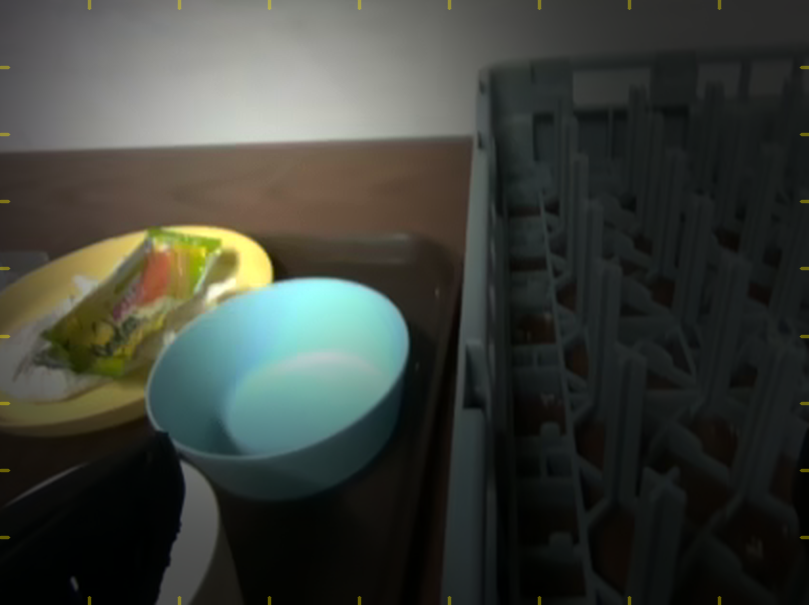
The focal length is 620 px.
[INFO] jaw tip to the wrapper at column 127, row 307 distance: 0.32 metres
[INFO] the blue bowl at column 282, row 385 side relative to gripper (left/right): left
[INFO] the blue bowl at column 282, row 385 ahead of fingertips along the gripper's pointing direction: 0.20 metres
